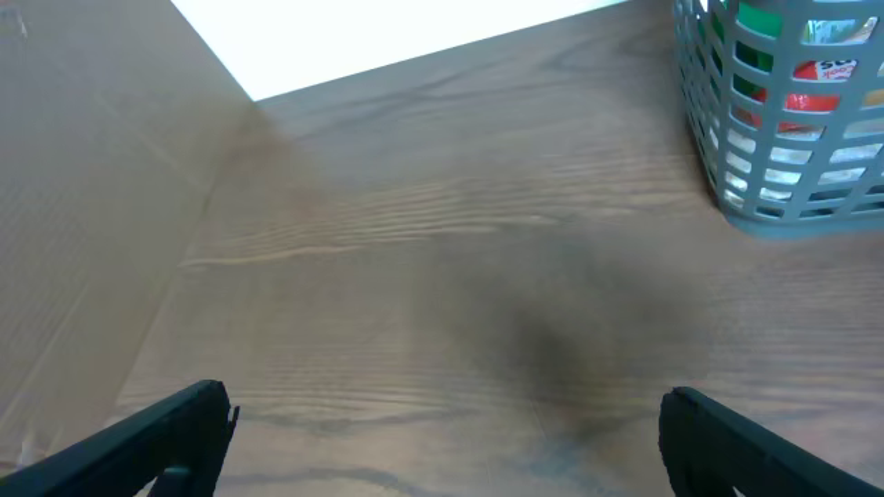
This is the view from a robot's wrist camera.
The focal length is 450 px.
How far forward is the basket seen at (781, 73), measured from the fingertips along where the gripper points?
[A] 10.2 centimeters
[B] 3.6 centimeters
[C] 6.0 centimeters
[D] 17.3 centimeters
[D]

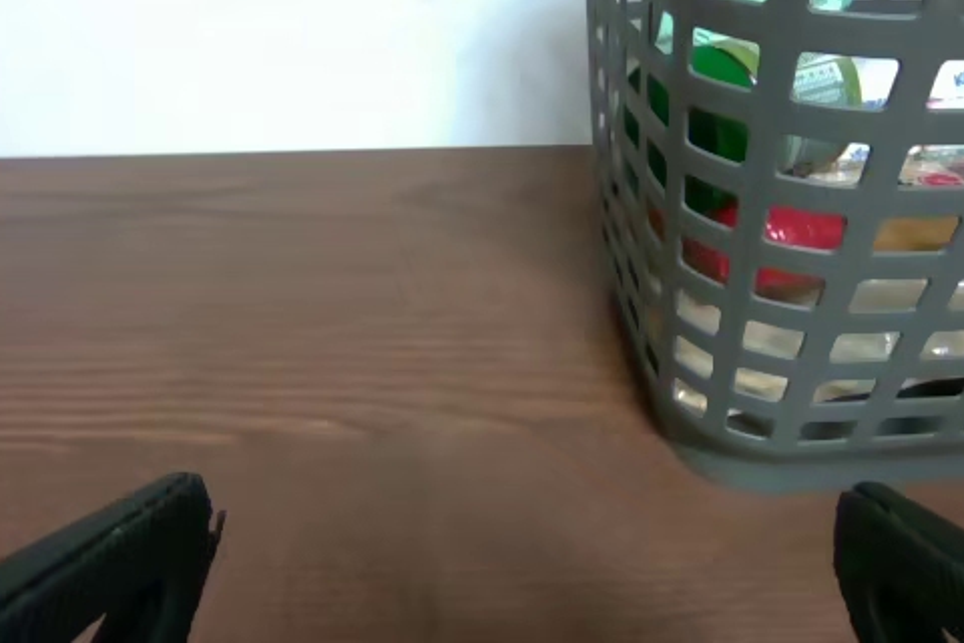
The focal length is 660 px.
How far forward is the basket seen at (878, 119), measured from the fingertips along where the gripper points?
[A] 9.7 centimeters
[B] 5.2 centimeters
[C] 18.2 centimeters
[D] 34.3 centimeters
[A]

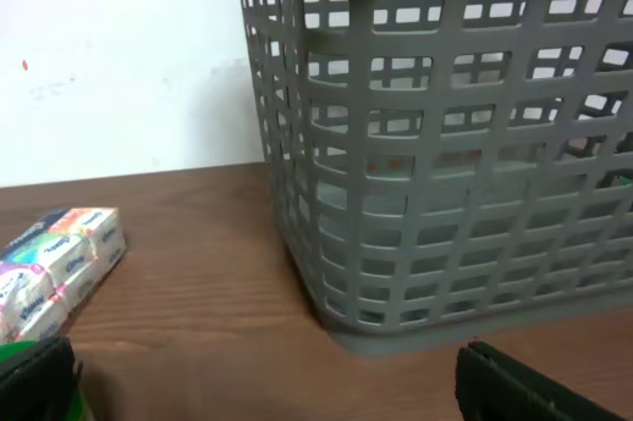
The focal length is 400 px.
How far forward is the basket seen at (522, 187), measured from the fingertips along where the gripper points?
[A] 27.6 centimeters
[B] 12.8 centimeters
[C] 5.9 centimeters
[B]

